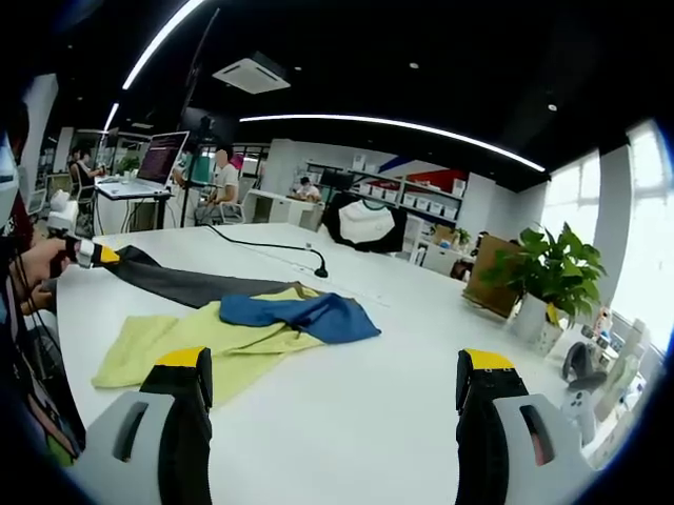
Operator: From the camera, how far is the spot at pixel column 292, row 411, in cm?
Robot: 18.3 cm
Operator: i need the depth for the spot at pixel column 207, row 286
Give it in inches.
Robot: 14.8 in
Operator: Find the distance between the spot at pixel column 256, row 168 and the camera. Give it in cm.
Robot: 614.3 cm
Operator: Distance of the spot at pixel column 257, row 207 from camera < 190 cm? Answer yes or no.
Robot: No
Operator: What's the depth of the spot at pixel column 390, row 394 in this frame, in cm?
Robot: 23.7 cm
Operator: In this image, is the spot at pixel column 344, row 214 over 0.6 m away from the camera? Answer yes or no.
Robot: Yes
